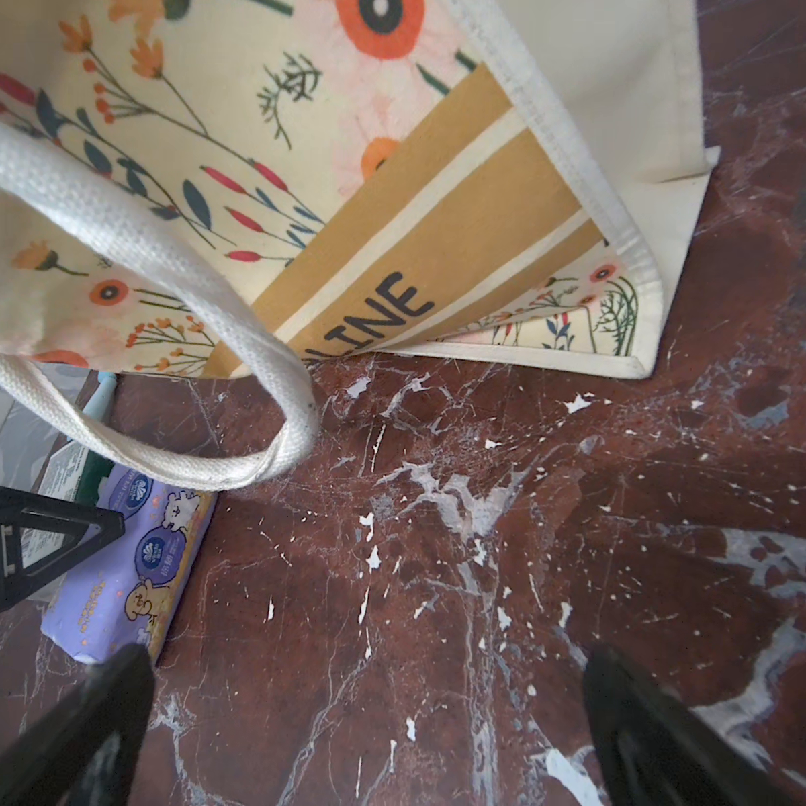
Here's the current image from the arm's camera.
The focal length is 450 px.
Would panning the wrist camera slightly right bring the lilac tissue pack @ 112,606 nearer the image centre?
no

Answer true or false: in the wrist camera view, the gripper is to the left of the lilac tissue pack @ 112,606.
false

